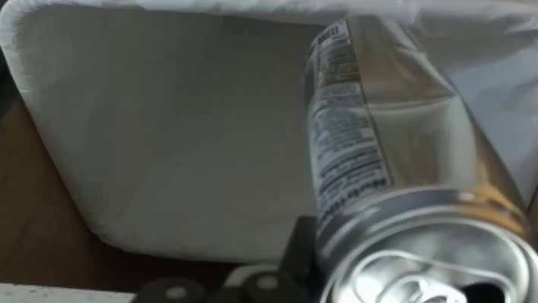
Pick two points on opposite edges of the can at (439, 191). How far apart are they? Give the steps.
Real span ≈ 5.1 cm
Opposite edges: (316, 200), (515, 187)
Span in pixels = √((515 − 316)² + (200 − 187)²) = 199 px
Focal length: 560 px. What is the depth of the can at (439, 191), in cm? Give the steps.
Distance from the camera = focal length × real span / span in pixels = 560 × 5.1 / 199 = 14.4 cm
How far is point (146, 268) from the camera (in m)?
0.533
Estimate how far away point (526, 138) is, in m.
0.377
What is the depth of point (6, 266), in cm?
40.2
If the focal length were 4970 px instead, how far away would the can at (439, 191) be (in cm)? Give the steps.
Distance from the camera = focal length × real span / span in pixels = 4970 × 5.1 / 199 = 127.4 cm
